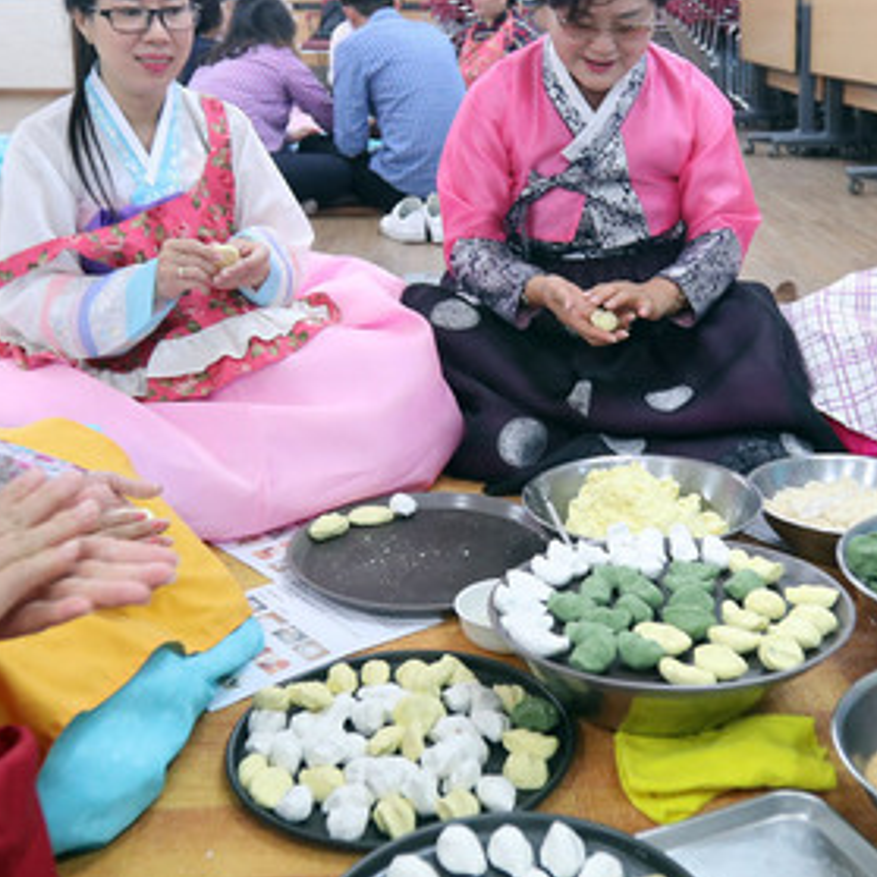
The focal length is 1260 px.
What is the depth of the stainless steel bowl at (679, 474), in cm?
203.6
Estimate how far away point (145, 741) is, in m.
1.391
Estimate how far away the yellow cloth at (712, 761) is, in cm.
141.5
